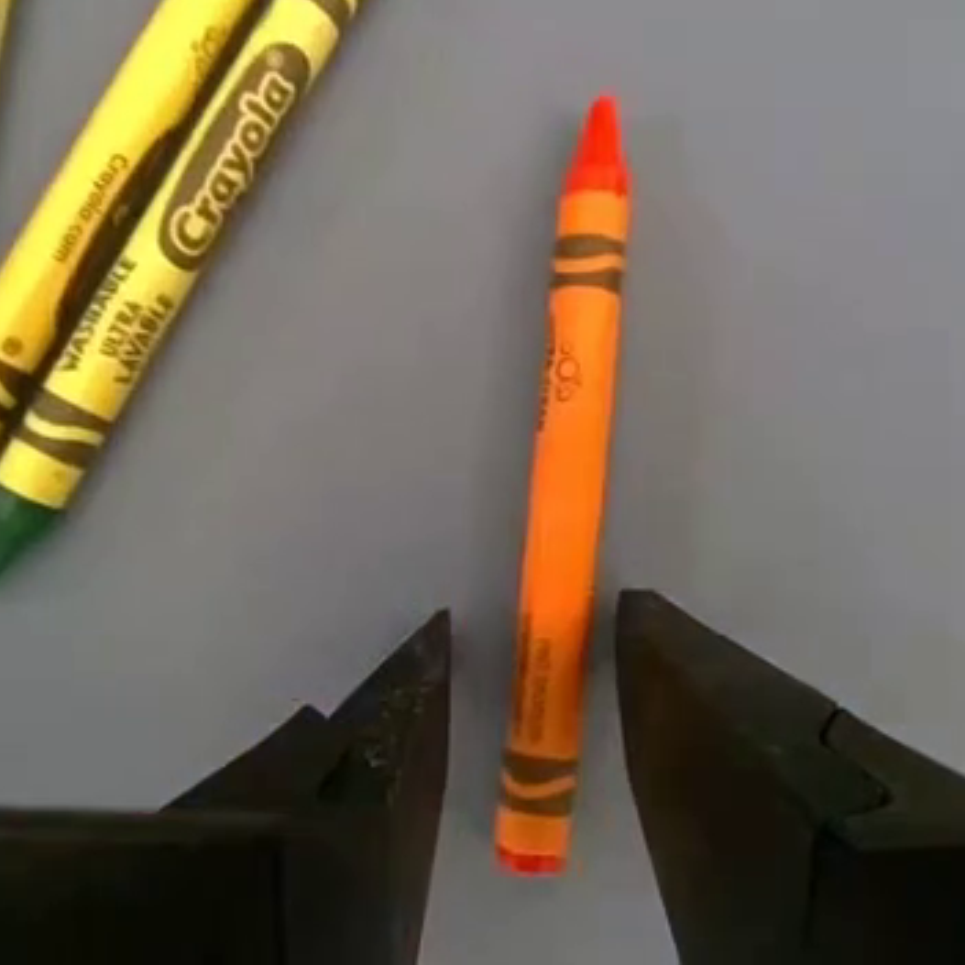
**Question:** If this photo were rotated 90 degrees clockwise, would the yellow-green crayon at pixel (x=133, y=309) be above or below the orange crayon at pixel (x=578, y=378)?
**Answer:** above

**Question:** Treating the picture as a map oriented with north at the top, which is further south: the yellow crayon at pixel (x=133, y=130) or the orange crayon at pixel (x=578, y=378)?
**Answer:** the orange crayon

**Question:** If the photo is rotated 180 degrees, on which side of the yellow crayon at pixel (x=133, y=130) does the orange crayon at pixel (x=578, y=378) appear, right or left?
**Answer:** left

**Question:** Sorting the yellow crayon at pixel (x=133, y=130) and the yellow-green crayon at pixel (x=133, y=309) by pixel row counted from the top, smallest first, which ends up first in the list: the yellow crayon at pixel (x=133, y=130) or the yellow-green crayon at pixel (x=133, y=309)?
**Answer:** the yellow crayon

